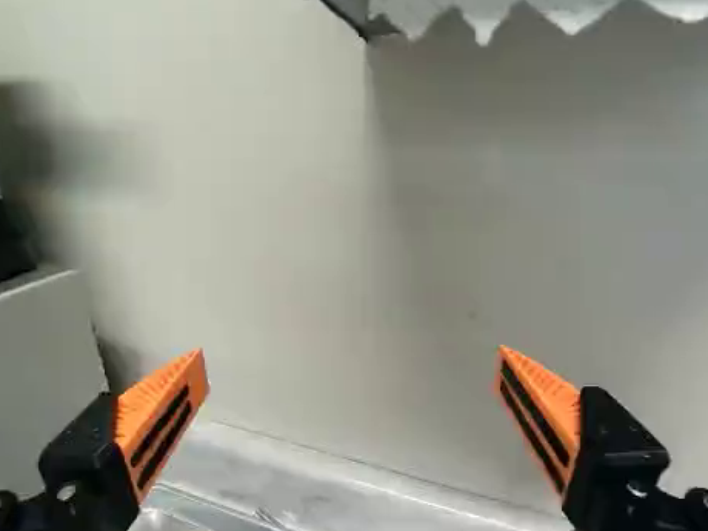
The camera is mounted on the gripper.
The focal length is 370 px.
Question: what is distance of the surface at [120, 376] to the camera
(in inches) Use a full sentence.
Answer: Looking through the camera, the surface at [120, 376] is about 19.7in away.

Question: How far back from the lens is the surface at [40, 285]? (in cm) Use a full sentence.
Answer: From the lens, the surface at [40, 285] is about 33.2cm away.

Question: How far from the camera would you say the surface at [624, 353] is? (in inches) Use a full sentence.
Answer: Seen from the camera, the surface at [624, 353] lies at a depth of 11.7in.

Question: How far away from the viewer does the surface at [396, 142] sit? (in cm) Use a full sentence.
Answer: The camera is separated from the surface at [396, 142] by 29.9cm.

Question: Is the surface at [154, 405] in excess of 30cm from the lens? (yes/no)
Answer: no

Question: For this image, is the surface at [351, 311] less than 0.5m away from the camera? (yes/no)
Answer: yes

